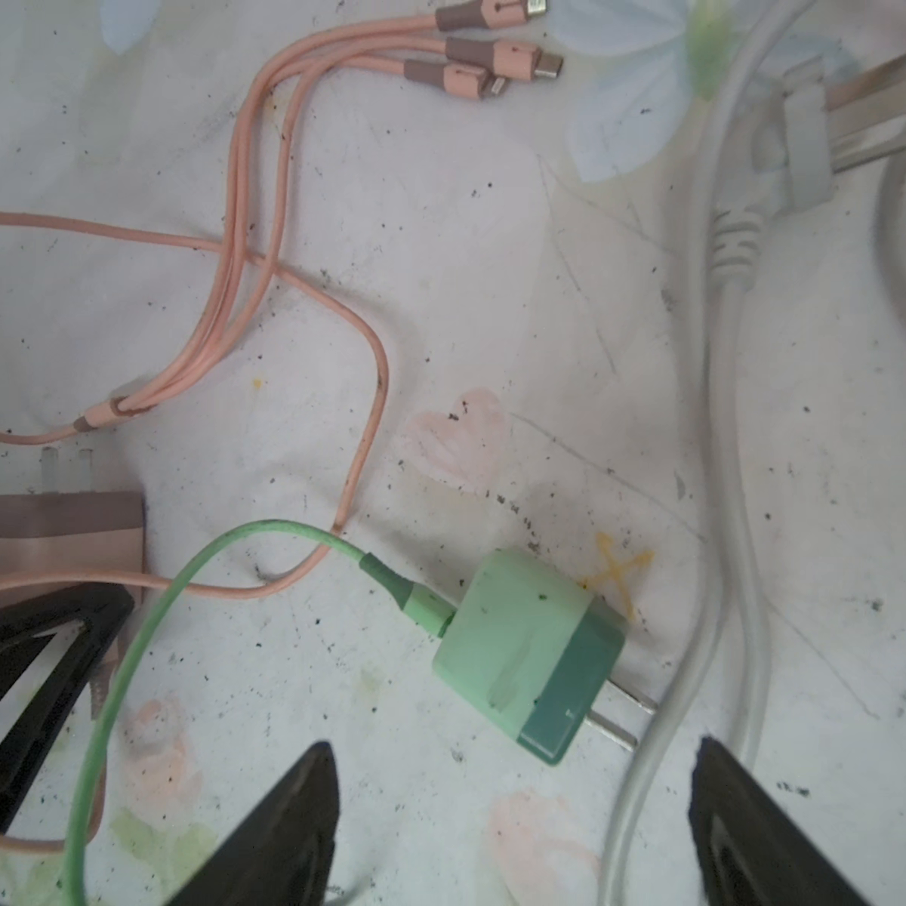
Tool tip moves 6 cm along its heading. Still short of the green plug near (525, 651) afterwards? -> No
